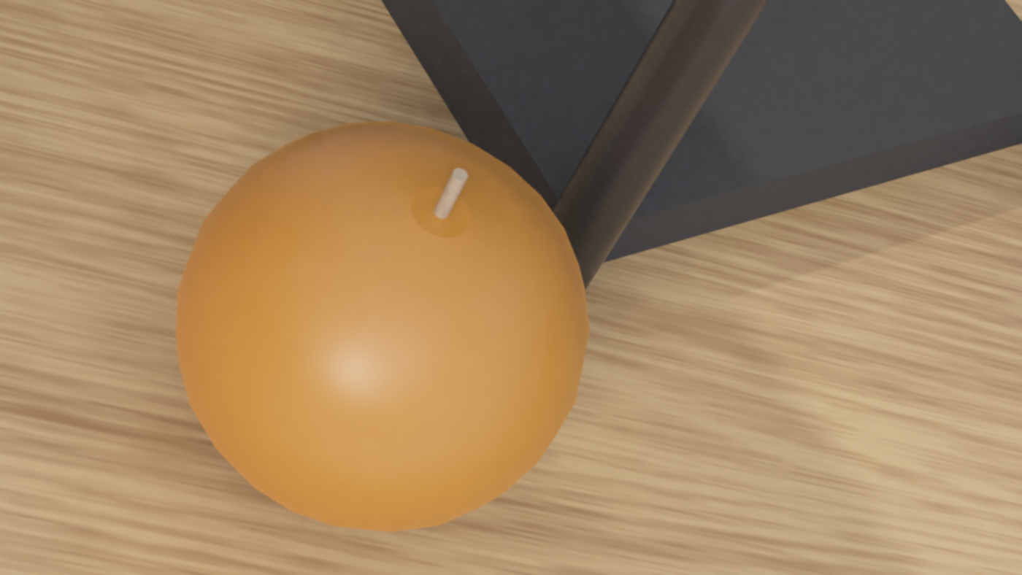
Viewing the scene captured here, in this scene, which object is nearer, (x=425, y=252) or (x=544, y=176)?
(x=425, y=252)

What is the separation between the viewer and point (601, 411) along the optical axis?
39.3cm

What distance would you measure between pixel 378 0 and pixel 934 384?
0.151 meters

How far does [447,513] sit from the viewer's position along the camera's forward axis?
0.331m

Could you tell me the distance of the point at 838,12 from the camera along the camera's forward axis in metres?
0.468

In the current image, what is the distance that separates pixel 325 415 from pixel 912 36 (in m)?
0.221

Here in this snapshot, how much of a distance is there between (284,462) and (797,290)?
153 mm

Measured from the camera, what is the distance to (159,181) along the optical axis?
38.9 cm

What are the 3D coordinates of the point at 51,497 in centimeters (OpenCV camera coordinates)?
(-8.1, 3.7, 34.1)

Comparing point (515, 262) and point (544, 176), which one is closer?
point (515, 262)

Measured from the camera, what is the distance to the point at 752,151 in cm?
43.0

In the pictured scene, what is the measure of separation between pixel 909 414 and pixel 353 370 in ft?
0.521

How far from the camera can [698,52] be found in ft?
1.135

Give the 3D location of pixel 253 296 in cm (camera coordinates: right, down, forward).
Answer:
(-4.2, 0.1, 31.4)

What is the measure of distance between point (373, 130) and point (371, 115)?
87 millimetres

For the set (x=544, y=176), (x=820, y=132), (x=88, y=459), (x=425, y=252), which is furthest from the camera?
(x=820, y=132)

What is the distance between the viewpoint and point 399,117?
1.384 feet

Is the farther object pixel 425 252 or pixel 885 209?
pixel 885 209

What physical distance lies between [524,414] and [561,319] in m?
0.017

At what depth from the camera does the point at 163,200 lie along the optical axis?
1.269ft

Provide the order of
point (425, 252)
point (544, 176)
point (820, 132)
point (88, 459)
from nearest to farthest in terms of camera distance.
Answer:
point (425, 252) < point (88, 459) < point (544, 176) < point (820, 132)

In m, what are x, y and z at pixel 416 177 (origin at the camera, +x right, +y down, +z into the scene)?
(-0.016, -0.018, 0.323)

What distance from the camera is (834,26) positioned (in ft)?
1.525
